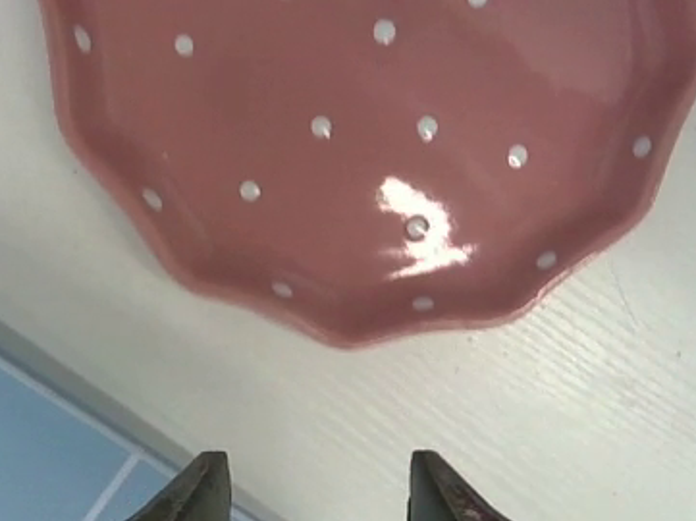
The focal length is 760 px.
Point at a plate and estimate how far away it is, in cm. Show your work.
Location: (374, 97)
Edge pixels: (58, 125), (681, 125)
Apparent size = 681 − 58 = 623 px
True size ≈ 19.3 cm
Depth = focal length × true size / apparent size = 760 × 19.3 / 623 = 23.5 cm
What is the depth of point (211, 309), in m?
0.239
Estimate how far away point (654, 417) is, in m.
0.260
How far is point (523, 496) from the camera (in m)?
0.259
